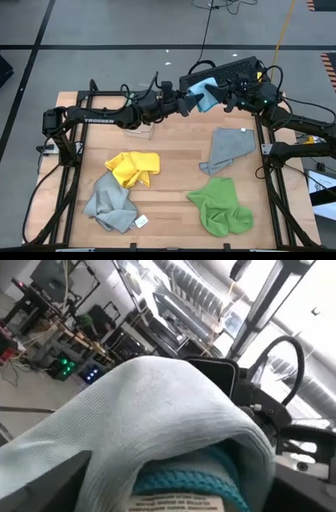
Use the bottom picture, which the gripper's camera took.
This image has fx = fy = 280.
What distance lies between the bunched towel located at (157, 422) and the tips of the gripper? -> 3.6 centimeters
